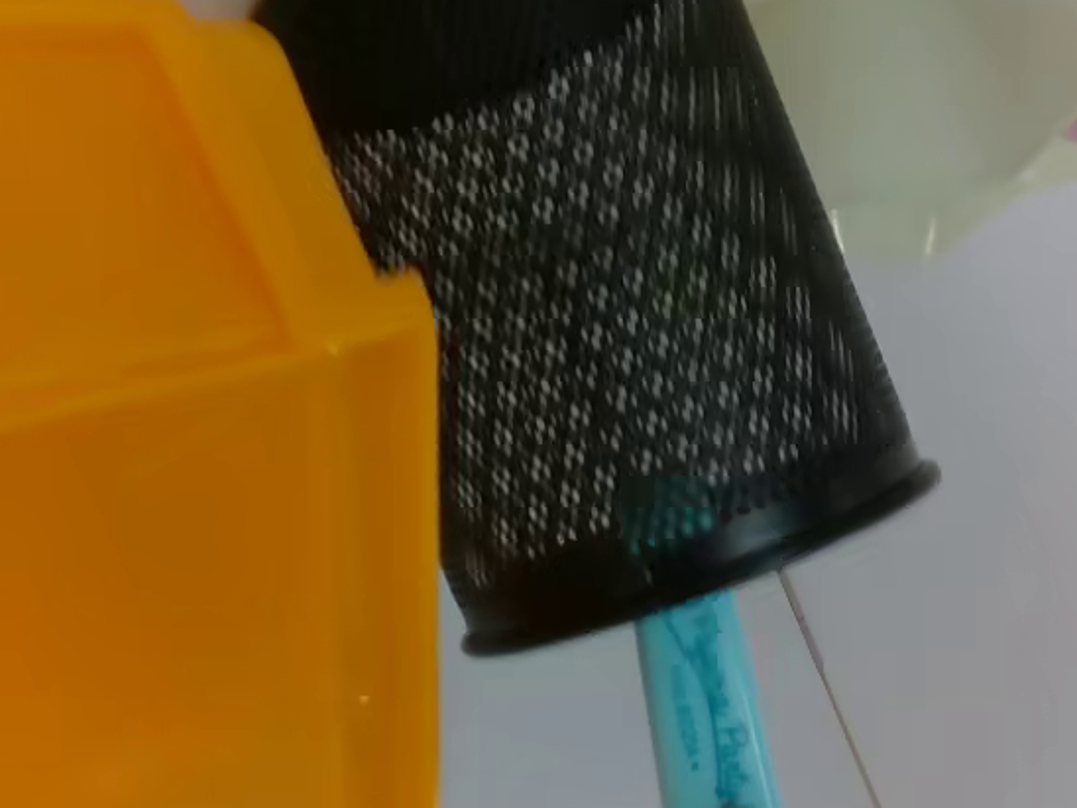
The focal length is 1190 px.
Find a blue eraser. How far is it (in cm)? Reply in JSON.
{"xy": [708, 710], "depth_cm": 15.8}
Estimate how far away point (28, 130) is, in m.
0.10
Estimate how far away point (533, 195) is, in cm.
16.4
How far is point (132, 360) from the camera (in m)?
0.11
